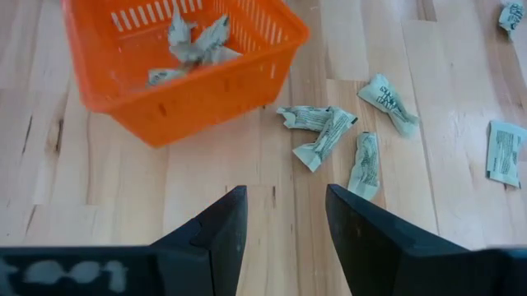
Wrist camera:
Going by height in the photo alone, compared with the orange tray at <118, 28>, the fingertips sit lower.
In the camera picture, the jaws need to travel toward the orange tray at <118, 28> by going up.
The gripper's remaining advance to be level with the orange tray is 14.1 cm.
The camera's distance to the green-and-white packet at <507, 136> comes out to 25.4 cm.
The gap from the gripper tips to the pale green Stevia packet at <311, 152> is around 10.5 cm.
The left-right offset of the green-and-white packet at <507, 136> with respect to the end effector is 22.2 cm to the right.
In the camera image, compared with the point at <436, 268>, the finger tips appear higher.
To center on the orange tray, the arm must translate left.
